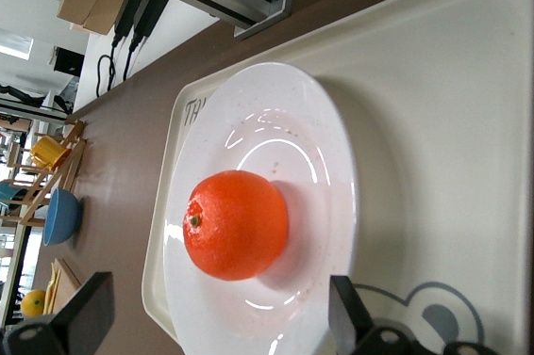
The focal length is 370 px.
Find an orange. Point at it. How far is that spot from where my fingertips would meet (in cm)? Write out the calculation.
Where the fingertips would meet: at (224, 283), depth ≈ 16.4 cm
Orange: at (237, 215), depth ≈ 22.4 cm
Ahead = object depth − fingertip depth = 22.4 − 16.4 = 6.0 cm
Right of the fingertips ≈ 0.4 cm
Down from the fingertips ≈ -2.0 cm
Straight-line distance = √(ahead² + right² + down²) = √(6.0² + 0.4² + (-2.0)²) = 6.3 cm
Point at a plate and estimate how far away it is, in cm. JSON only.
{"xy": [270, 124], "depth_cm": 29.4}
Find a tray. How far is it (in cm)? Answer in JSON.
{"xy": [427, 72], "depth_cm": 19.7}
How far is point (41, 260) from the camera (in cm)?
118.0
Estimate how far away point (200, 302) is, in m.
0.317
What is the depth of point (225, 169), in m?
0.337
